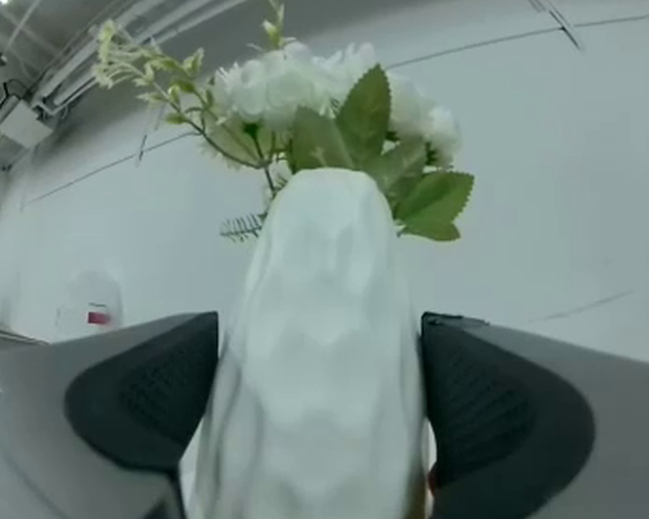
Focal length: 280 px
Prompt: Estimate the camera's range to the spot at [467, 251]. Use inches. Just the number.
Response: 37

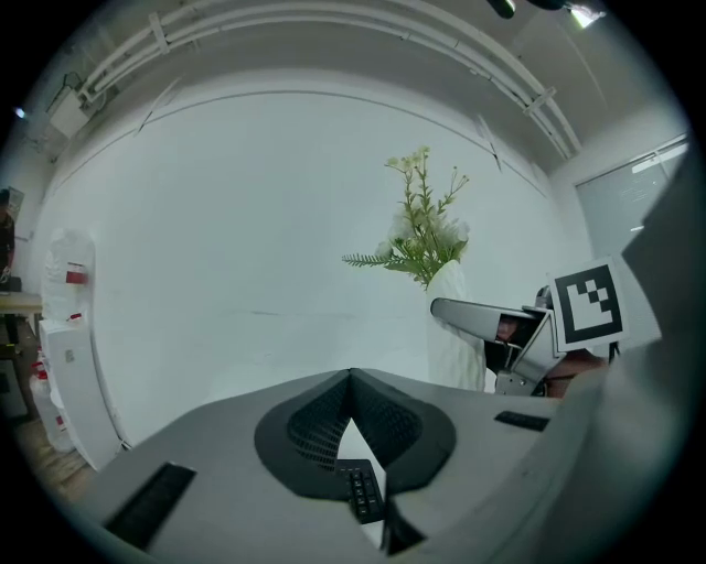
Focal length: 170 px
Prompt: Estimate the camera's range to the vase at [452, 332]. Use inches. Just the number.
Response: 7

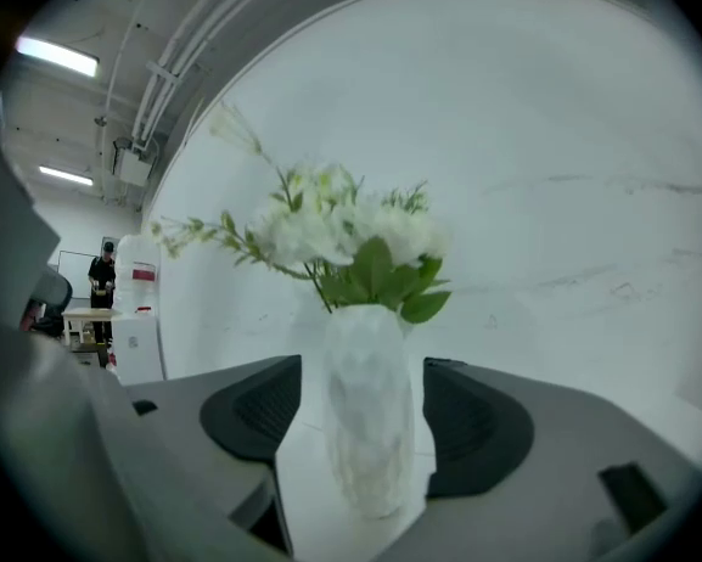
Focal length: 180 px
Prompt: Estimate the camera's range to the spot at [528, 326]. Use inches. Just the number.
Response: 5

